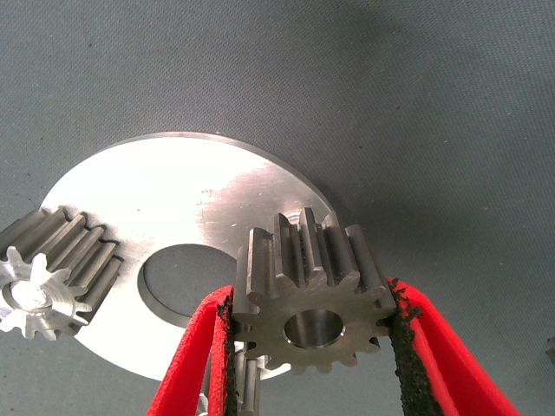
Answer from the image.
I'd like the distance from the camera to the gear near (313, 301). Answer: Around 3.1 in.
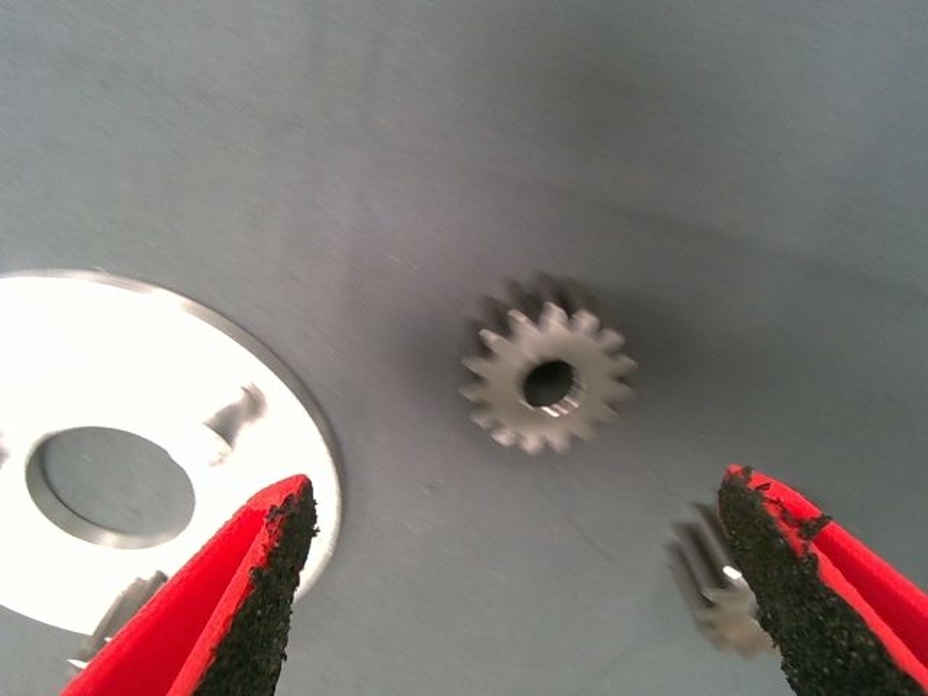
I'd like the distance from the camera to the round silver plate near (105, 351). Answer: Around 6.0 in.
